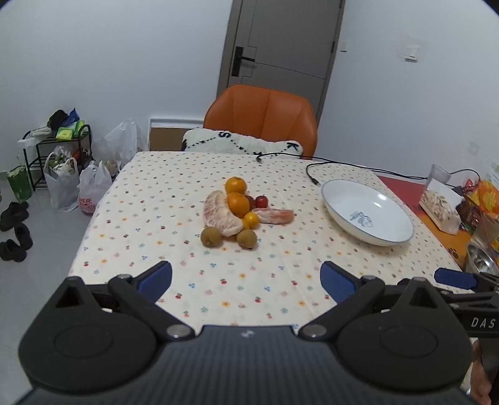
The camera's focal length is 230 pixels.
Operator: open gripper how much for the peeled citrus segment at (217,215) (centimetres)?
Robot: The peeled citrus segment at (217,215): about 4.1 cm.
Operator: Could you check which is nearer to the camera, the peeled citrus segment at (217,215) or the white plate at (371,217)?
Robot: The peeled citrus segment is nearer the lens.
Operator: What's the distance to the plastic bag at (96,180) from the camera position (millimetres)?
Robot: Its depth is about 1192 mm.
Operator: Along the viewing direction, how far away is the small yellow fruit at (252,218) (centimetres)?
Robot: I'd say 34.5 cm.
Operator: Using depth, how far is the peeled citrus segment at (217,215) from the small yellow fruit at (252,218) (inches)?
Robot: roughly 2.0 in
